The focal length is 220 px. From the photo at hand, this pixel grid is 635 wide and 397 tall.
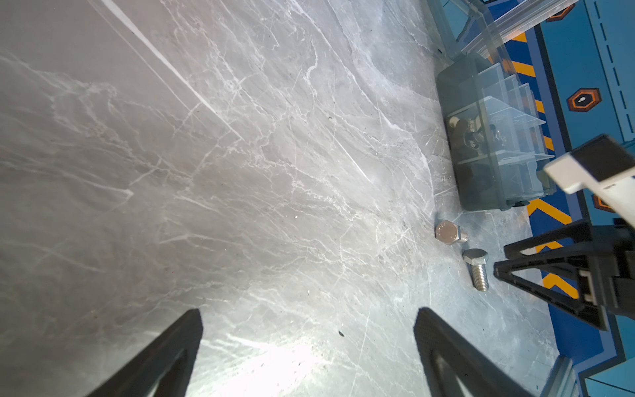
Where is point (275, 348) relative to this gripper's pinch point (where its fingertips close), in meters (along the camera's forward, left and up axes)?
(0.051, 0.021, -0.043)

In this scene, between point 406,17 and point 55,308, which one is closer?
point 55,308

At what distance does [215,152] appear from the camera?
0.143 m

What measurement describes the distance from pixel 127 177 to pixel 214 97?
0.225ft

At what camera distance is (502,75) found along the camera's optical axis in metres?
0.323

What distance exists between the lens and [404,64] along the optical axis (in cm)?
28.7

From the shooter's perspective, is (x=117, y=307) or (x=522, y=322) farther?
(x=522, y=322)

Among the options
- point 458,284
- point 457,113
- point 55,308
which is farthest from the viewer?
point 457,113

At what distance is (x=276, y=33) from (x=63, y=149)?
158 millimetres

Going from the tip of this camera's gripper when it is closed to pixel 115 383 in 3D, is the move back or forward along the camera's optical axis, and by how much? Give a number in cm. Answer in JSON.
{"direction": "back", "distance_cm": 3.4}

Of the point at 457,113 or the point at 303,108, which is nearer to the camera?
the point at 303,108

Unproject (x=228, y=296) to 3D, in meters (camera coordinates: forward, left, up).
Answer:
(0.134, 0.049, -0.057)

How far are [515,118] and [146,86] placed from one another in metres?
0.456

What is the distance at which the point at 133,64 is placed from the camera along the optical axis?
0.413 feet

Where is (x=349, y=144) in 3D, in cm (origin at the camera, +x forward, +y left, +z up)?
(21.0, -3.8, 4.4)

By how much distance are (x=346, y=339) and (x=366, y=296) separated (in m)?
0.036

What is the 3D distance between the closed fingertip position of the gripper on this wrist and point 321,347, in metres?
0.088

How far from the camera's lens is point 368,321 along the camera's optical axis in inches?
7.50

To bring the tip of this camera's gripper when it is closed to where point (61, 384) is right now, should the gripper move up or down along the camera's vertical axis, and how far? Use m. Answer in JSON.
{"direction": "down", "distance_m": 0.025}

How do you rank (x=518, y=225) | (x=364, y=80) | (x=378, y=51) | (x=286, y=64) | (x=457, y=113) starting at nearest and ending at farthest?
1. (x=286, y=64)
2. (x=364, y=80)
3. (x=378, y=51)
4. (x=457, y=113)
5. (x=518, y=225)

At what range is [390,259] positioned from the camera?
0.217 metres

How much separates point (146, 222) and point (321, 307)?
126 mm

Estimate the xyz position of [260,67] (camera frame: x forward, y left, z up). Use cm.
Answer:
(17.0, 3.8, 9.1)

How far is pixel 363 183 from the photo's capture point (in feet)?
0.699

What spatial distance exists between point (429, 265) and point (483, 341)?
148 millimetres

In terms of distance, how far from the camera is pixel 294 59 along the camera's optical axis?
0.189 meters

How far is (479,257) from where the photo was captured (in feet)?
0.917
